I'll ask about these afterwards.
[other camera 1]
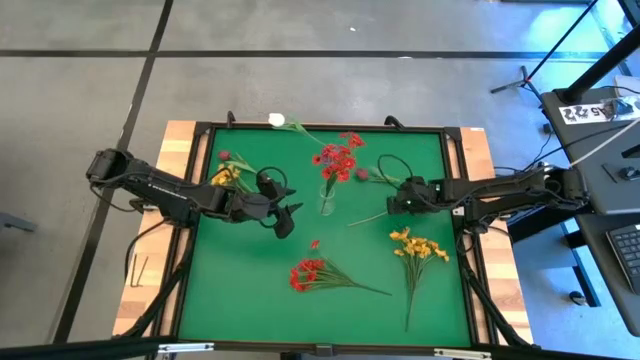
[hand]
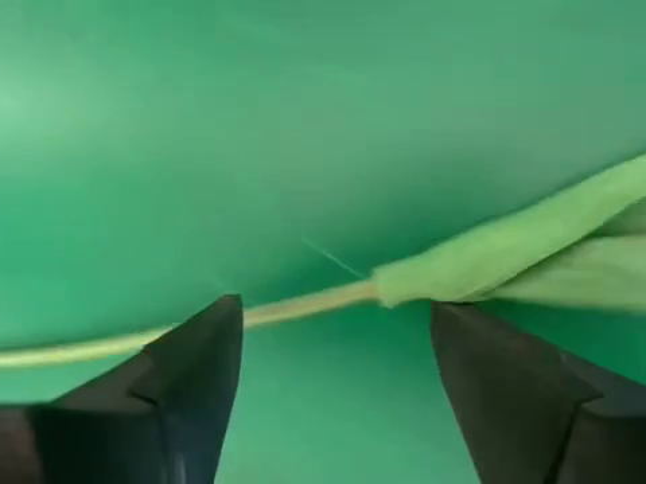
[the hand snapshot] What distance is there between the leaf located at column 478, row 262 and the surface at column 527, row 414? 4.4 centimeters
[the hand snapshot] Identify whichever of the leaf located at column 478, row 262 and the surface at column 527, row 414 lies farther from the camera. the leaf located at column 478, row 262
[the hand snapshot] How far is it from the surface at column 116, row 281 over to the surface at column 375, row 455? 10.3 centimeters
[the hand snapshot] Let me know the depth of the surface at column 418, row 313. 12.0 centimeters
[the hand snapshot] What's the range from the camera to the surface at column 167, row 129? 13.7 centimeters
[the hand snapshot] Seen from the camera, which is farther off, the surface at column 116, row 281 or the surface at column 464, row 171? the surface at column 116, row 281
